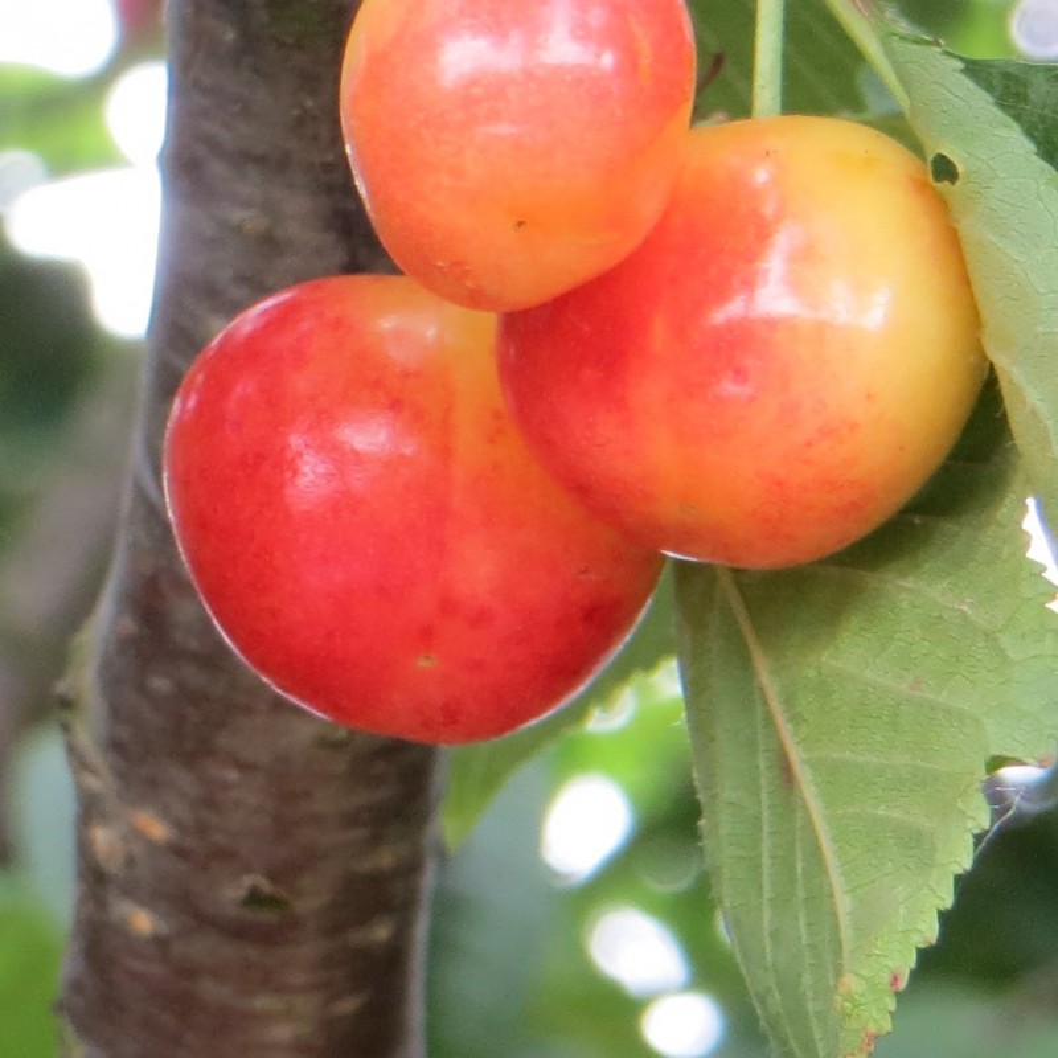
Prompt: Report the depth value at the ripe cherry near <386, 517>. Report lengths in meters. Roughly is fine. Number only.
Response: 0.10

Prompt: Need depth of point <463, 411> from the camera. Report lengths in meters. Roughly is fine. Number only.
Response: 0.10

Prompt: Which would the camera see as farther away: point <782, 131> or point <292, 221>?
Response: point <292, 221>

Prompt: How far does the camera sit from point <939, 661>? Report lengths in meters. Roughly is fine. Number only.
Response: 0.10

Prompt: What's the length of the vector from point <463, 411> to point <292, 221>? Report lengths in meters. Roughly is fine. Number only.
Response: 0.02

